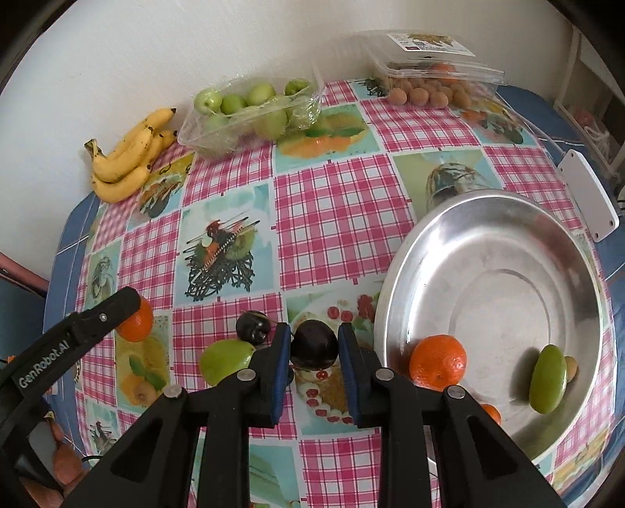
Tell which is farther away: point (249, 273) or point (409, 381).
Answer:
point (249, 273)
Can you measure point (427, 163) to point (409, 381)? Report lengths in mm.
Answer:
214
Give the 3D distance separating point (333, 82) and point (428, 150). Report lengths in mm.
Answer:
212
Can you tell me whether point (333, 82) or point (262, 191) is closer to the camera?
Answer:
point (262, 191)
